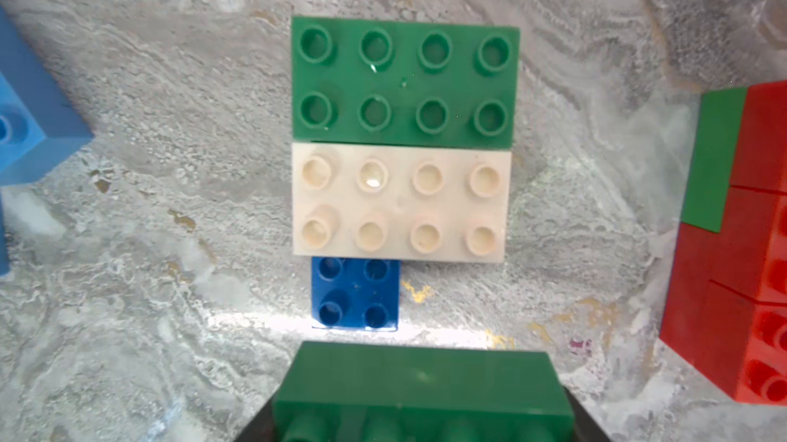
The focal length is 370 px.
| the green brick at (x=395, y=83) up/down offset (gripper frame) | up 6.9 cm |
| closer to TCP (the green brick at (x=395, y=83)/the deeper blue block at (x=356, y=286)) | deeper blue block |
